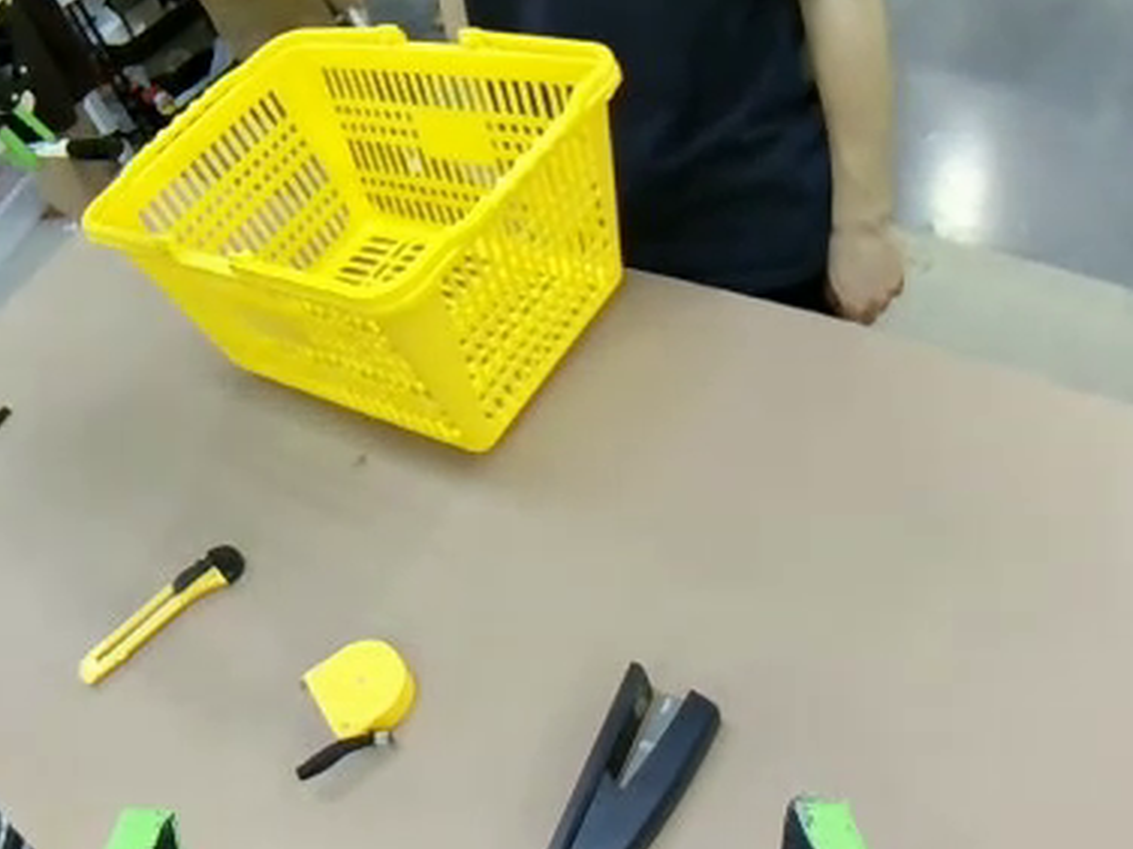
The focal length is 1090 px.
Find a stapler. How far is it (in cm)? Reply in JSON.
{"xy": [628, 778], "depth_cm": 54.2}
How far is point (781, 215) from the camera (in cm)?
92.0
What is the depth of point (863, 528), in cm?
61.3
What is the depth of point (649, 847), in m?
0.54
